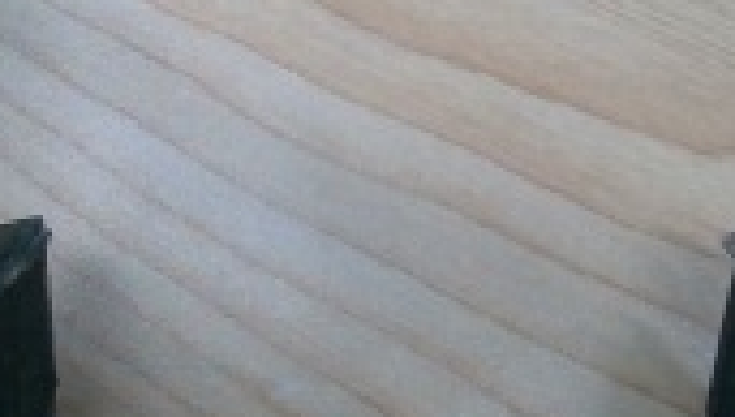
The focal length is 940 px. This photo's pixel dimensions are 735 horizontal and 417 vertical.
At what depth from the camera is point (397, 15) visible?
132mm

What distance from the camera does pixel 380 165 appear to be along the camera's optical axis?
0.119 metres

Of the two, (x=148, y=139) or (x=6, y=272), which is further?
(x=148, y=139)

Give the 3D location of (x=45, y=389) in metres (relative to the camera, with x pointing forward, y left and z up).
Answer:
(0.092, 0.033, -0.018)

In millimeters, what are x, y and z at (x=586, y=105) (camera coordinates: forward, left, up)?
(126, -29, 13)

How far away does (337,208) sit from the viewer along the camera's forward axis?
0.116 metres

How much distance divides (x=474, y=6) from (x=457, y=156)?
2.6 cm

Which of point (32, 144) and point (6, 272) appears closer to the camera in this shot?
point (6, 272)

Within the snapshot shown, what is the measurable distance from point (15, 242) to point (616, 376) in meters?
0.067

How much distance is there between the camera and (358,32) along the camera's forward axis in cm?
13.0

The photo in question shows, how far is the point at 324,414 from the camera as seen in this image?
102mm

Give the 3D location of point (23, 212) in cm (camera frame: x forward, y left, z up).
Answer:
(11.3, 4.3, -0.1)

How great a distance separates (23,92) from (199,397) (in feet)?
0.163

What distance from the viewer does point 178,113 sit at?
122 mm

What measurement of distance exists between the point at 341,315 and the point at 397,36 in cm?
4.3

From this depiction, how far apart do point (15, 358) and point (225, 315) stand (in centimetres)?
3.2

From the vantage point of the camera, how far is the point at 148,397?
0.102 metres

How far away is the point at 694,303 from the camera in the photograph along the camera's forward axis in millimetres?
112

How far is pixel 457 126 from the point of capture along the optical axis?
123mm
